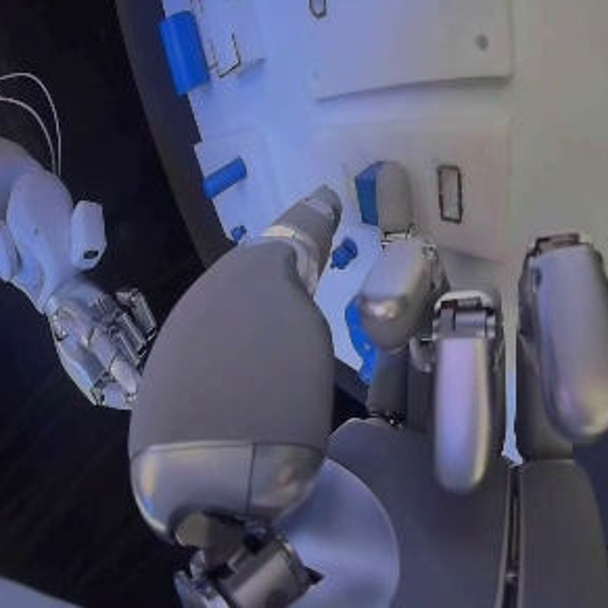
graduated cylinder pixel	Not in frame.
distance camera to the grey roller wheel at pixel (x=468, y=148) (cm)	Grey roller wheel not visible.
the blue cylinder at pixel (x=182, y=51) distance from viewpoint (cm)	19.4
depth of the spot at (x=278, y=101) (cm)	17.6
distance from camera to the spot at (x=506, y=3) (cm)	5.7
